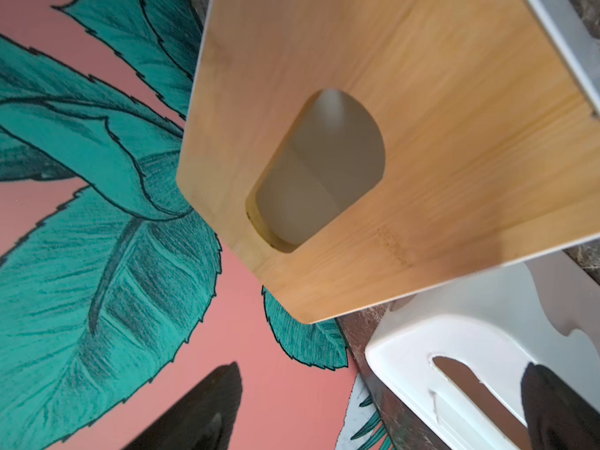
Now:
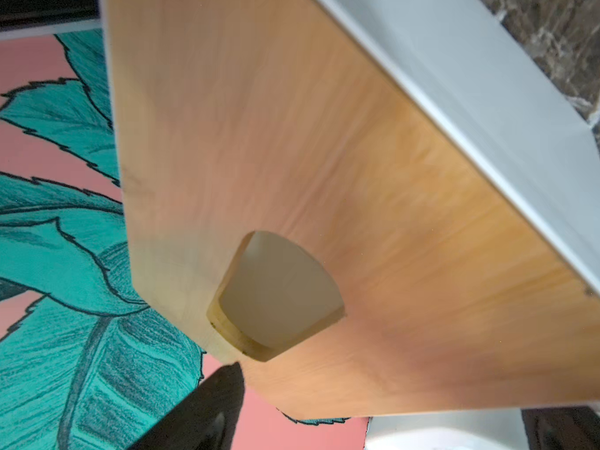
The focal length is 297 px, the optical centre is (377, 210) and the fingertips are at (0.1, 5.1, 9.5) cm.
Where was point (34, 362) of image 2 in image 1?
[76, 242]
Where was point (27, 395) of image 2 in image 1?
[67, 270]
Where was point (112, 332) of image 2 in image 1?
[142, 233]
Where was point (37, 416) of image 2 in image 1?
[74, 291]
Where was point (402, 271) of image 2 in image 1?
[444, 117]
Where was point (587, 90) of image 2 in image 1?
out of view
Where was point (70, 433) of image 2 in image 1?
[99, 313]
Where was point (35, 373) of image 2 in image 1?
[75, 252]
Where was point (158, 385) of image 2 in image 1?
[176, 291]
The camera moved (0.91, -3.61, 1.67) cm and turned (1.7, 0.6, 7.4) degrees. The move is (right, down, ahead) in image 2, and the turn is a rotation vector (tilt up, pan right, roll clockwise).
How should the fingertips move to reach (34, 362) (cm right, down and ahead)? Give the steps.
In image 1: (76, 242)
Lens distortion: small, but non-square pixels can throw off triangulation
Depth by eye: about 19.0 cm
Right of the camera: about -22.0 cm
Down from the camera: about 9.1 cm
From the fingertips = (right, down, depth) - fingertips = (-22.0, 9.1, 19.0) - (0.1, 5.1, 9.5) = (-22.1, 4.0, 9.5) cm
If I closed now, would that point be between the fingertips? no
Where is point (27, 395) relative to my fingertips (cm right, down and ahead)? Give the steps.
In image 1: (67, 270)
Lens distortion: small, but non-square pixels can throw off triangulation
Depth by eye: about 18.7 cm
Right of the camera: about -22.2 cm
Down from the camera: about 10.9 cm
From the fingertips = (right, down, depth) - fingertips = (-22.2, 10.9, 18.7) - (0.1, 5.1, 9.5) = (-22.3, 5.8, 9.2) cm
If I closed now, would that point be between the fingertips? no
